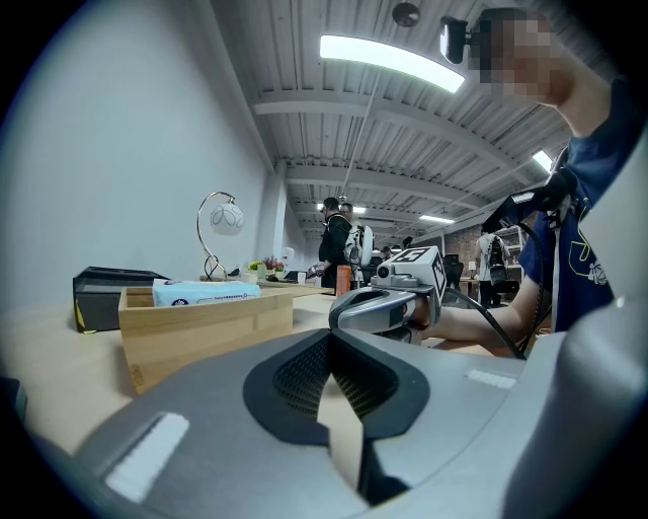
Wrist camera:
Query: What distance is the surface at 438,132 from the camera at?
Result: roughly 4.7 ft
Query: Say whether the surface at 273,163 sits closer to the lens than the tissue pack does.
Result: nope
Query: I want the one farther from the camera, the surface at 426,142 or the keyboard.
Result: I'd need a view that shows the keyboard, and this one doesn't.
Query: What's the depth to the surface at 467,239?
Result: roughly 11.8 ft
